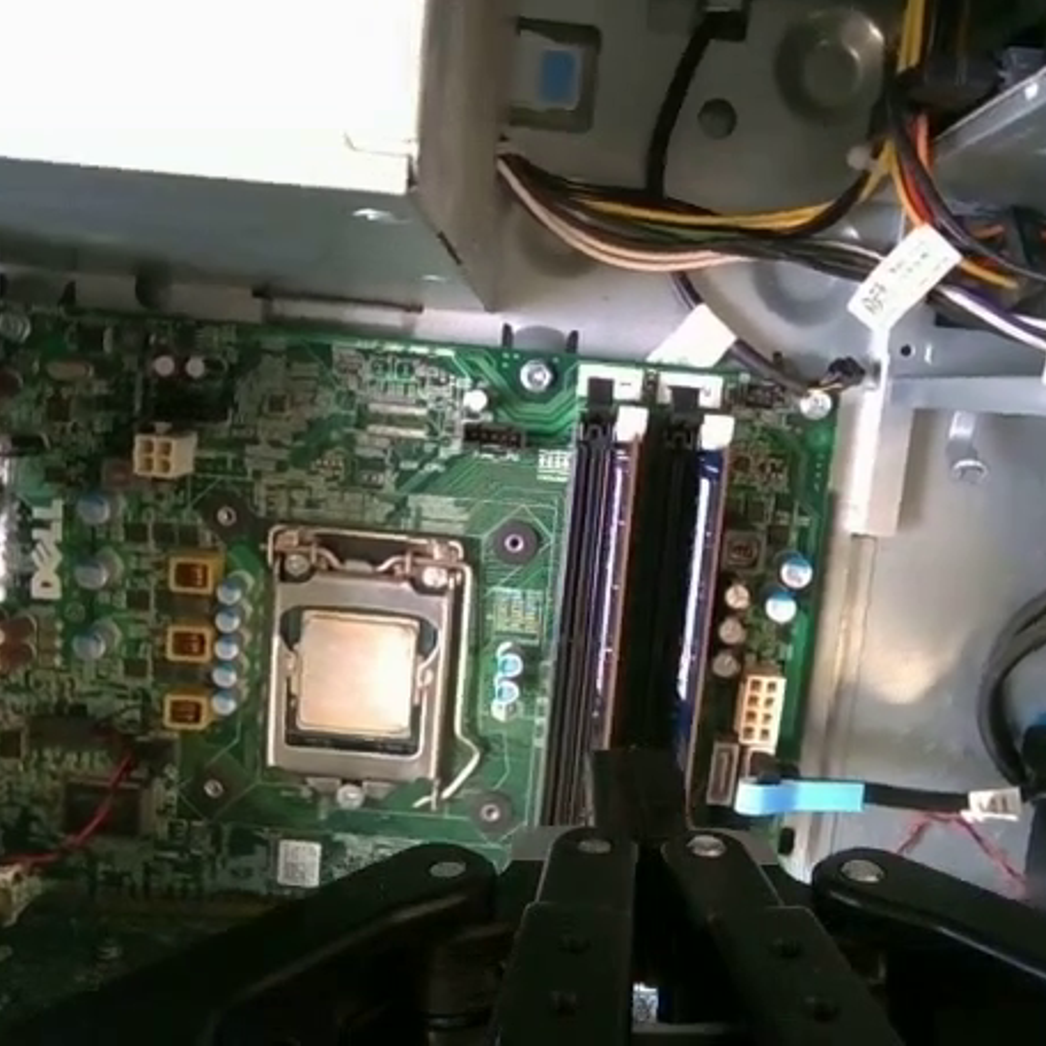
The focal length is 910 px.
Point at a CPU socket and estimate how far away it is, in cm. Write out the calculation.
Location: (370, 631)
Edge pixels: (355, 781), (373, 532)
Span in the image = √((373 - 355)² + (781 - 532)²) = 250 px
True span ≈ 6.7 cm
Distance = focal length × true span / span in the image = 910 × 6.7 / 250 = 24.4 cm
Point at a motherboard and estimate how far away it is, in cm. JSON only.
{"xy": [253, 609], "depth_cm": 23.5}
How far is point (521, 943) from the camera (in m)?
0.089
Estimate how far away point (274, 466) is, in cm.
23.3
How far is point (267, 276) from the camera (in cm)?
19.9
